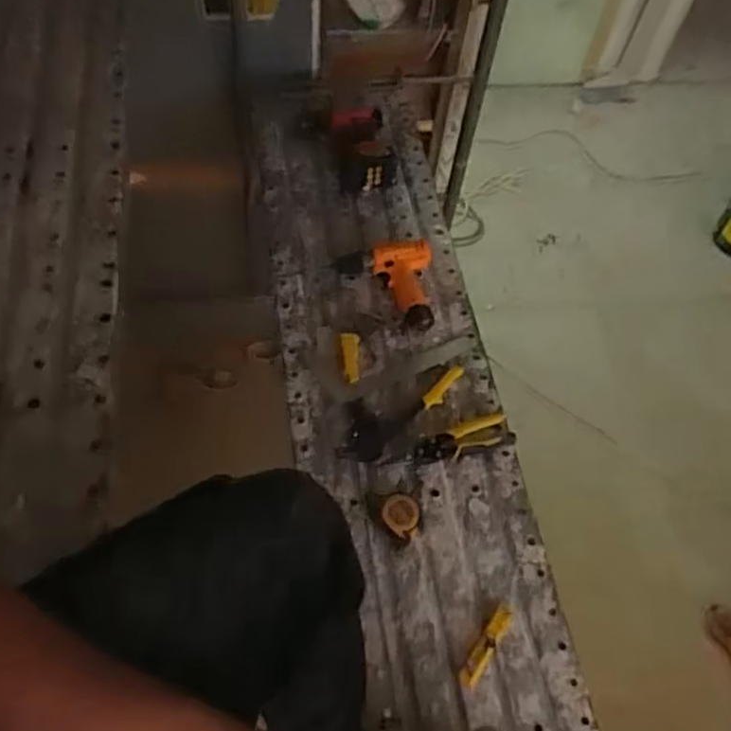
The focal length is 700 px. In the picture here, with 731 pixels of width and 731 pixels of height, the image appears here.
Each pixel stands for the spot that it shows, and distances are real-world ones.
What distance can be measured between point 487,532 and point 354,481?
9.04 inches

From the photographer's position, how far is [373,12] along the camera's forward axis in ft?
5.744

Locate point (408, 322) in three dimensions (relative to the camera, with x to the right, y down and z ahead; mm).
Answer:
(80, -81, 1312)

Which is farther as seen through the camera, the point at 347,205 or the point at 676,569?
the point at 676,569

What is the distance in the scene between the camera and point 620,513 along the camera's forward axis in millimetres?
2566

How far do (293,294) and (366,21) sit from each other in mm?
849

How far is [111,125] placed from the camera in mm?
968

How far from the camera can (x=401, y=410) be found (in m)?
1.220

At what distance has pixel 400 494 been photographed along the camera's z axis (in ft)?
3.642

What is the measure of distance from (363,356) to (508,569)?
18.01 inches

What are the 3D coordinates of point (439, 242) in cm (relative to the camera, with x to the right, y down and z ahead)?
(15.5, -25.6, 146.5)

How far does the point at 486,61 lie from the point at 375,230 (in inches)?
20.22

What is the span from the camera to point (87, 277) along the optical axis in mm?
828

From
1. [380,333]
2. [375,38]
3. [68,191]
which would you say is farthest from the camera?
[375,38]

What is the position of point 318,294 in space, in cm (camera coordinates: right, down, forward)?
(-9.2, -13.8, 136.6)

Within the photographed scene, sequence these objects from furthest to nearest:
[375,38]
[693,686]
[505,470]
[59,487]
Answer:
[693,686] > [375,38] > [505,470] > [59,487]

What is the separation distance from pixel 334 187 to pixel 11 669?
1259 millimetres

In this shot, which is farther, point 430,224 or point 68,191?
point 430,224

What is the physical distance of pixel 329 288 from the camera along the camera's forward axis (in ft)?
4.505

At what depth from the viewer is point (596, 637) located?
2636mm

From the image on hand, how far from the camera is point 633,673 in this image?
259.1cm

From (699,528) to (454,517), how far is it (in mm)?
1708

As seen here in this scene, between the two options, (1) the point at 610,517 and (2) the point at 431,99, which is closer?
(2) the point at 431,99
